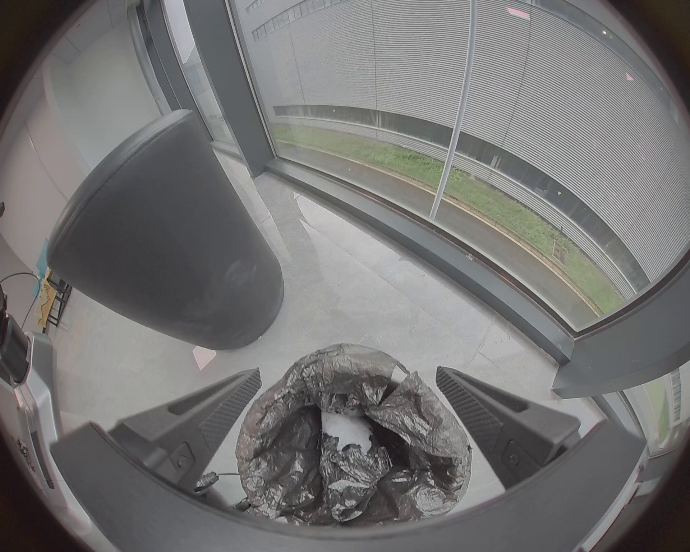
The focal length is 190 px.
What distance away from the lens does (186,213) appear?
0.177 meters

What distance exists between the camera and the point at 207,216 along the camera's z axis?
0.681 feet

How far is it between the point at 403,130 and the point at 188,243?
48.9cm

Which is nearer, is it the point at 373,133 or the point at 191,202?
the point at 191,202

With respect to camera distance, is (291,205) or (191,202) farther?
(291,205)

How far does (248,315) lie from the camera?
344mm

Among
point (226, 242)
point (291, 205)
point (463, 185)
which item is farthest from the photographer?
point (291, 205)

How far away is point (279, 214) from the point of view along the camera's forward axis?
666 millimetres

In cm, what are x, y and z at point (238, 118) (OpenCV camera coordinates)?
(-45.3, -68.3, 58.3)

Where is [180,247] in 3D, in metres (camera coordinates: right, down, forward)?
(-0.198, -0.036, 0.182)

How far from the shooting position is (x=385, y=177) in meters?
0.508

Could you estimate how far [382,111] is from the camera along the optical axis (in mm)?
357

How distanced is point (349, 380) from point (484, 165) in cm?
45.3

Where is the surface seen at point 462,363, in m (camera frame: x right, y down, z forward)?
(0.272, 0.197, 0.359)

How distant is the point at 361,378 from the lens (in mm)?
167

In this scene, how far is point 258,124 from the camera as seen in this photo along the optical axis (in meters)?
0.663

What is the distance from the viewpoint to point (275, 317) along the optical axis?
45.0 cm

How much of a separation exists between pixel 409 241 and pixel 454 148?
0.259 m

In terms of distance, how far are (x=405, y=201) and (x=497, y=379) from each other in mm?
532

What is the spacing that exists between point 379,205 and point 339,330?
394mm

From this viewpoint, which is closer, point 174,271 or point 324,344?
point 174,271

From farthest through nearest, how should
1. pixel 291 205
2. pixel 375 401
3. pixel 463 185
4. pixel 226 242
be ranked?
1. pixel 291 205
2. pixel 463 185
3. pixel 226 242
4. pixel 375 401

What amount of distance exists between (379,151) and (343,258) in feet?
1.065
